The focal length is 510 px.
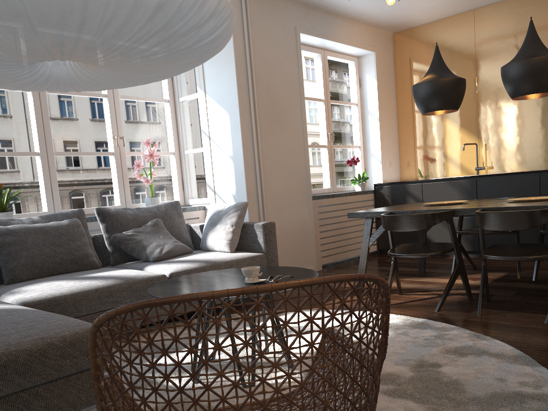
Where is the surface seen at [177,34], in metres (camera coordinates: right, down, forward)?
(-0.35, -0.62, 1.95)

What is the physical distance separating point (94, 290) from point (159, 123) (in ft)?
170

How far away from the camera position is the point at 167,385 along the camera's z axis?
100cm

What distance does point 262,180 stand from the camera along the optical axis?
194 inches

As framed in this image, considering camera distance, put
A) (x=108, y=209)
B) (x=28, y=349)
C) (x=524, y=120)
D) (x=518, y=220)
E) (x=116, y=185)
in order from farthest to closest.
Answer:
1. (x=116, y=185)
2. (x=524, y=120)
3. (x=108, y=209)
4. (x=518, y=220)
5. (x=28, y=349)

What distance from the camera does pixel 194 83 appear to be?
170 feet

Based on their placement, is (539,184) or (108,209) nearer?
(108,209)

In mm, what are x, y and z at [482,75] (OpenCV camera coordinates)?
(2420, -1497, 6069)

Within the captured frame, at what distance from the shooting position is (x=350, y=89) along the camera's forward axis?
28.2 metres

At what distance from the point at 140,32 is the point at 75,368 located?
1273mm

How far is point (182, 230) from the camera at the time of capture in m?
4.55

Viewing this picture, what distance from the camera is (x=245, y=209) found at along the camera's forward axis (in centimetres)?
426

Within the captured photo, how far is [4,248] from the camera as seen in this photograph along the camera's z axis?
3.39 meters

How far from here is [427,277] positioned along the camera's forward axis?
183 inches

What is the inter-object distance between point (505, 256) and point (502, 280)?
4.35ft

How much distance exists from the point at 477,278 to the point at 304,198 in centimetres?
190

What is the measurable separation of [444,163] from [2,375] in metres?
5.71

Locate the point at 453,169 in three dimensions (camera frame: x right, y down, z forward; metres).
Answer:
(2.21, -0.44, 6.37)

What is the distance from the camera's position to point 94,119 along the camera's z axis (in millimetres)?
51451

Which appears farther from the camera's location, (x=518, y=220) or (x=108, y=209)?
(x=108, y=209)

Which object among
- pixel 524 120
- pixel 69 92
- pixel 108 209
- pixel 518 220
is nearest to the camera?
pixel 518 220

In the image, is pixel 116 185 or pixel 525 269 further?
pixel 116 185

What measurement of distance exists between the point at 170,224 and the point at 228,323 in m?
2.26
